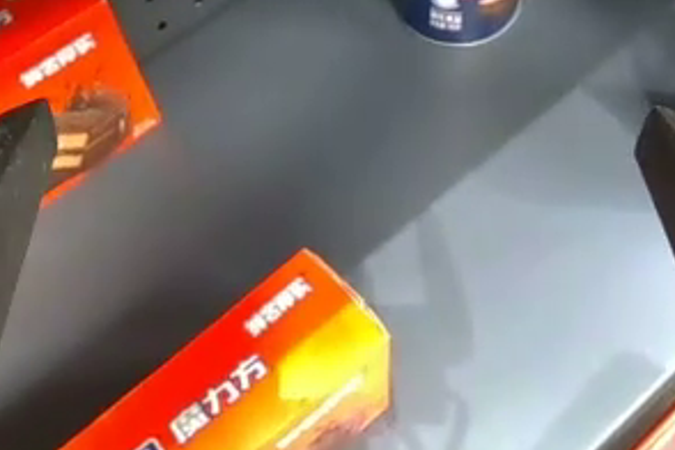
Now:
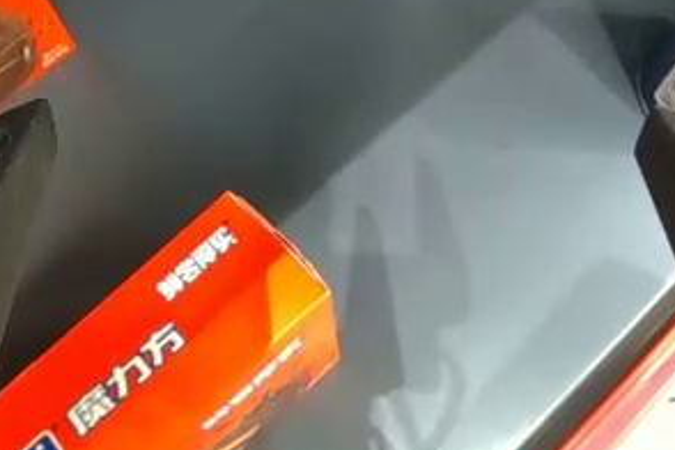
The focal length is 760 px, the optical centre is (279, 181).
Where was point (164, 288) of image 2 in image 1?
[250, 325]
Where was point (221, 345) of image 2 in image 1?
[296, 375]
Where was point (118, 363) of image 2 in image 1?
[212, 386]
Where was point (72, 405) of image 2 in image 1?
[173, 418]
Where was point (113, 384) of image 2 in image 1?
[207, 403]
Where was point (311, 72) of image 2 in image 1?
[372, 147]
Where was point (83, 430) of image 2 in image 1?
[183, 439]
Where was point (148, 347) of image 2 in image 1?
[236, 374]
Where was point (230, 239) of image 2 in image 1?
[306, 288]
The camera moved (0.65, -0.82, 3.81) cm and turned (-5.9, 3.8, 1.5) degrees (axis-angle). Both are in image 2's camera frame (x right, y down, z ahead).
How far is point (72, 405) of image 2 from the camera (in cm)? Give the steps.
Same point in image 1: (173, 418)
Lens distortion: small
Corrected for the turn = (173, 418) rotated by (5.9, -3.8, -1.5) degrees = (130, 340)
Parallax in y = 340 - 405 = -65 px
Pixels from centre = 340 - 181 = 159 px
Depth = (focal length * move down - pixels from centre * move ahead) / parallax = (760 * (-0.82) - 159 * 3.81) / (-65) = (-623.2 - 605.79) / (-65) = -1228.99 / (-65) = 18.9 cm
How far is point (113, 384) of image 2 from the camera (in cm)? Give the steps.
Same point in image 1: (207, 403)
Lens distortion: small
Corrected for the turn = (207, 403) rotated by (5.9, -3.8, -1.5) degrees = (163, 324)
Parallax in y = 324 - 384 = -60 px
Pixels from centre = 324 - 181 = 143 px
Depth = (focal length * move down - pixels from centre * move ahead) / parallax = (760 * (-0.82) - 143 * 3.81) / (-60) = (-623.2 - 544.83) / (-60) = -1168.03 / (-60) = 19.5 cm
